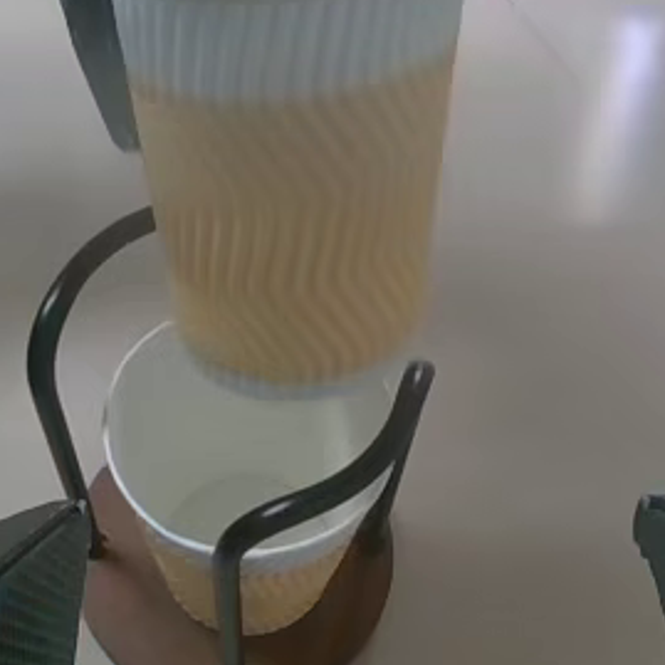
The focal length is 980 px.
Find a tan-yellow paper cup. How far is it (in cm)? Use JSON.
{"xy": [288, 70], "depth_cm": 15.1}
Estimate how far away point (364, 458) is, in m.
0.21
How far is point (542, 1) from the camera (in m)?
0.48
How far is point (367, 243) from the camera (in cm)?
17.9
